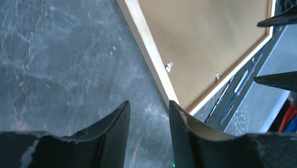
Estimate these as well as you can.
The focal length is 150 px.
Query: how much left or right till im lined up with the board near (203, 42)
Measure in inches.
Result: right by 3.8 in
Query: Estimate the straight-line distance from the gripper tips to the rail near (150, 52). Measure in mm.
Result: 78 mm
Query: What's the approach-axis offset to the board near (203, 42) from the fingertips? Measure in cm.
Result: 14.7 cm
